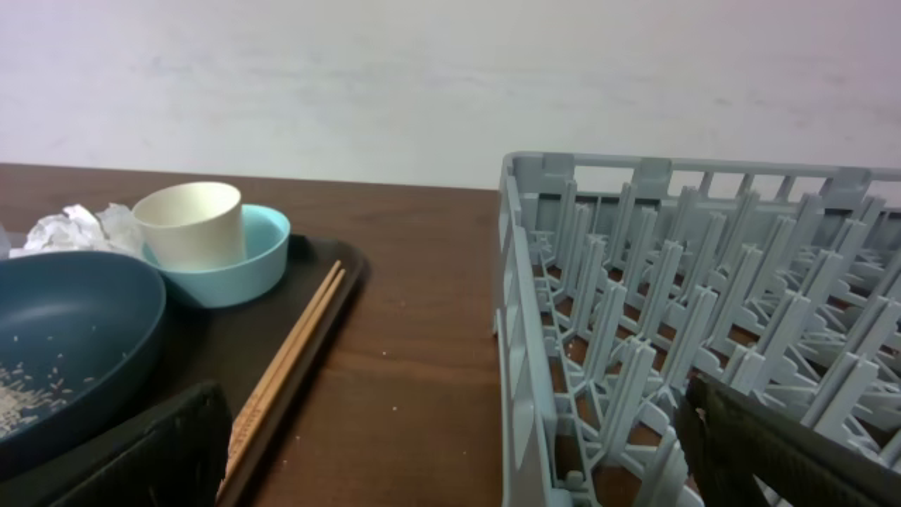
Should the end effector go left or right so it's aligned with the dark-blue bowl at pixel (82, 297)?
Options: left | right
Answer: left
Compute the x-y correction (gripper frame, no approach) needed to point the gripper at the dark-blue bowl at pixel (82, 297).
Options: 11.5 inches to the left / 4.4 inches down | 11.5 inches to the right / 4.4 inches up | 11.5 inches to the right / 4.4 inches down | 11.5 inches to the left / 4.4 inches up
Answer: 11.5 inches to the left / 4.4 inches down
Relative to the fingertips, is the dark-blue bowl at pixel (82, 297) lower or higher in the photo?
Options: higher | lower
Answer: higher
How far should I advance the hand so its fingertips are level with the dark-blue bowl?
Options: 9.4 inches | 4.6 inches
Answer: 9.4 inches
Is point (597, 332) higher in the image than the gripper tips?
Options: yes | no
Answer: yes
